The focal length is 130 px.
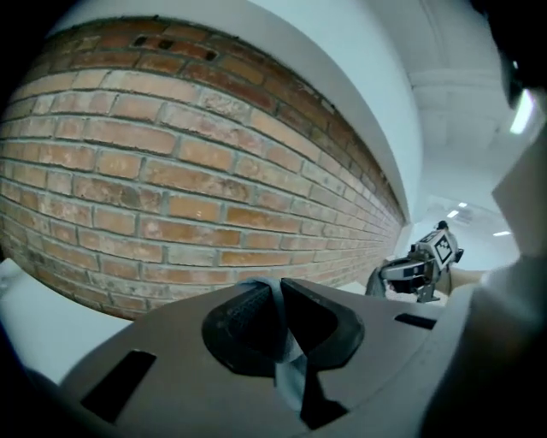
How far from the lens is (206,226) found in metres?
0.27

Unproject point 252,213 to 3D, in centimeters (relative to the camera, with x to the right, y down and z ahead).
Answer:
(-6.0, -1.1, 31.8)

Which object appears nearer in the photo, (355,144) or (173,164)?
(173,164)

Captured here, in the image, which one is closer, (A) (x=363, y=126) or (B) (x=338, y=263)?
(A) (x=363, y=126)

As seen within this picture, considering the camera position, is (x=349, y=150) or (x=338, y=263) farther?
(x=338, y=263)

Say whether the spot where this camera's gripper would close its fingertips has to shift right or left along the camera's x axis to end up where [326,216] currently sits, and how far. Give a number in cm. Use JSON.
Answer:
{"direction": "right", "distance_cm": 18.4}

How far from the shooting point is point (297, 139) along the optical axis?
12.72 inches

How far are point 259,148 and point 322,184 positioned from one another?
0.24 m

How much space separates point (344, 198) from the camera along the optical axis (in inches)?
19.87

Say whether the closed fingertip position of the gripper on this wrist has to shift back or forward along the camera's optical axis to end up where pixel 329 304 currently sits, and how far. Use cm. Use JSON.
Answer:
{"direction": "back", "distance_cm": 4.9}

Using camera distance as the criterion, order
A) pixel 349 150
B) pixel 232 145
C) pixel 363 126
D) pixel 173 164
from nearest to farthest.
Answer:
pixel 173 164 → pixel 232 145 → pixel 363 126 → pixel 349 150

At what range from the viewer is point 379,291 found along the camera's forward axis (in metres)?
0.22

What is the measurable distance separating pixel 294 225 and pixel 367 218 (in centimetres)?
59.2

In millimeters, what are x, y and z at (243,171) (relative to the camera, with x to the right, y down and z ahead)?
(-76, -105, 278)

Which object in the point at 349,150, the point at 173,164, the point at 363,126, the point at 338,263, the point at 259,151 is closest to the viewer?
the point at 173,164

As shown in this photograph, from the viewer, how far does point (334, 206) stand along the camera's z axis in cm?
48.2

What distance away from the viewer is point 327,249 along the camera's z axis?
54.1cm

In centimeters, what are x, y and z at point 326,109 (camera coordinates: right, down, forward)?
(16.8, -36.4, 33.9)

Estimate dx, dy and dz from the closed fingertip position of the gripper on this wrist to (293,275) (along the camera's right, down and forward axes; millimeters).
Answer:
(57, 167, 357)

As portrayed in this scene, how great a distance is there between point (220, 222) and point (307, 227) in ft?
0.92

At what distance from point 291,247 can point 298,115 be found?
15.97 inches

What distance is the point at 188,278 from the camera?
0.893 ft

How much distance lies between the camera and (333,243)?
0.55 metres

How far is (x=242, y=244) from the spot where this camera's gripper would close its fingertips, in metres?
0.24

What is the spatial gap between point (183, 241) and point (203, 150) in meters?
0.20

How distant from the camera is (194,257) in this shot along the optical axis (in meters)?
0.27

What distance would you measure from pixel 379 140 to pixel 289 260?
1.847 ft
